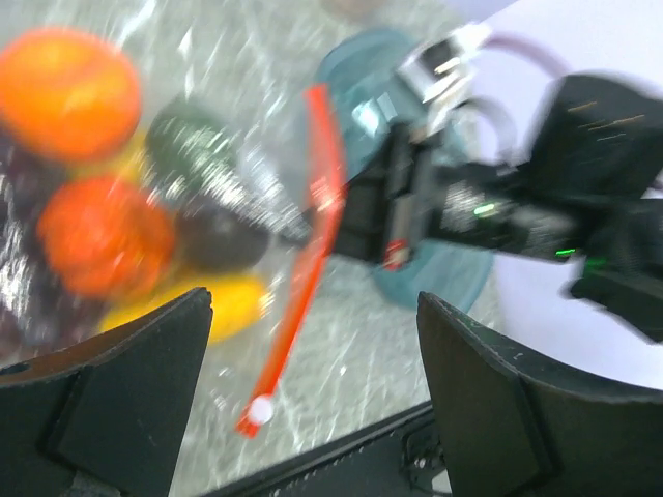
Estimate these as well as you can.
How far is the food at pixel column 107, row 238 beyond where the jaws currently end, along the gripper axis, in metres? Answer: 0.069 metres
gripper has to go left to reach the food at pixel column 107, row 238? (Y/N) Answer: Y
